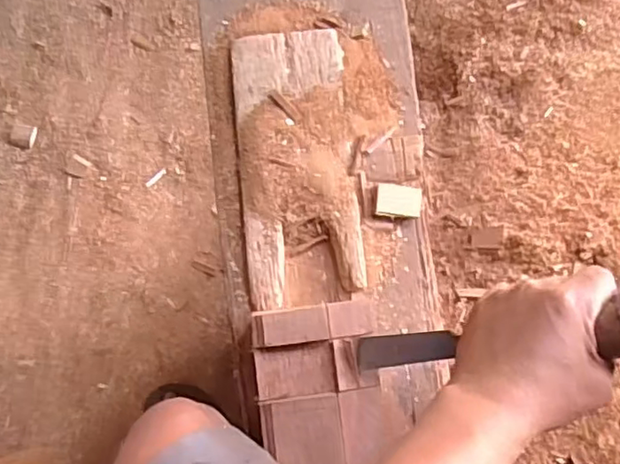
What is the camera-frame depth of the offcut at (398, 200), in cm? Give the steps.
Edge pixels: (375, 200), (422, 200)
Real size across the line of sight ≈ 4.3 cm
Size in pixels = 422 - 375 = 47 px
Focal length ≈ 620 px
Depth = focal length × real size / size in pixels = 620 × 4.3 / 47 = 56.7 cm
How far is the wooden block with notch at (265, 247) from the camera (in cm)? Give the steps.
Edge pixels: (252, 35), (283, 308)
Real size across the line of sight ≈ 25.6 cm
Size in pixels = √((283 - 252)² + (308 - 35)²) = 275 px
Depth = focal length × real size / size in pixels = 620 × 25.6 / 275 = 57.7 cm
